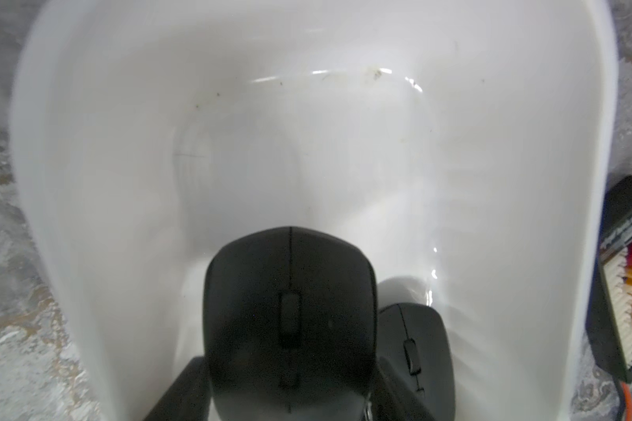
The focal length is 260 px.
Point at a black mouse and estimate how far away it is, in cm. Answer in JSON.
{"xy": [290, 282], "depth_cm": 7.7}
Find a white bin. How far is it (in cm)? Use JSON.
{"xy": [408, 126], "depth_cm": 13.1}
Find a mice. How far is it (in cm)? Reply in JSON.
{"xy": [413, 341], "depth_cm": 13.6}
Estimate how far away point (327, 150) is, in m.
0.128
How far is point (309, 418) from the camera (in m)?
0.080
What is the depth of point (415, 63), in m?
0.121
